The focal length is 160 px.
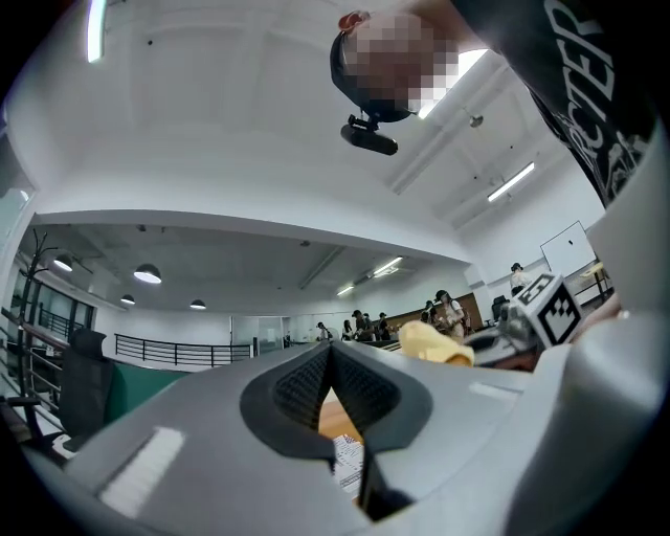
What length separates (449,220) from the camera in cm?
372.0

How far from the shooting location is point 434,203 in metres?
3.173

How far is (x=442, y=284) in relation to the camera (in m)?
4.272

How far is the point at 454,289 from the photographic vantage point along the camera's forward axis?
3.962m

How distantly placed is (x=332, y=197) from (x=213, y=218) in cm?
127.0

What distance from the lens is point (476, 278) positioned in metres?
3.383

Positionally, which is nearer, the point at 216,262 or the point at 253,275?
the point at 216,262

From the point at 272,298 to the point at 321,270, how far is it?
2087mm

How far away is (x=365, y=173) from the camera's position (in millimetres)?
2450

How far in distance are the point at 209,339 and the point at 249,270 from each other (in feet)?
8.709

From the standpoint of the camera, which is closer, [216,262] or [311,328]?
[216,262]

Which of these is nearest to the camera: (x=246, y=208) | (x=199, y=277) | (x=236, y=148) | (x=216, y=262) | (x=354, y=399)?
(x=354, y=399)

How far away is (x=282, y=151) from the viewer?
1.713 meters

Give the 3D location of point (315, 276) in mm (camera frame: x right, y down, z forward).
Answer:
(-644, 300, 5024)

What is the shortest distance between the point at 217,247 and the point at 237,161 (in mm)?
2612

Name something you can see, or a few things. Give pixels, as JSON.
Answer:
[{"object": "cloth", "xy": [436, 344]}]

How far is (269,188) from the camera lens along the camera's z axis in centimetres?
140.0

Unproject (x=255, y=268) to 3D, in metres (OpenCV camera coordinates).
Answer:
(-2.315, 0.027, 4.301)
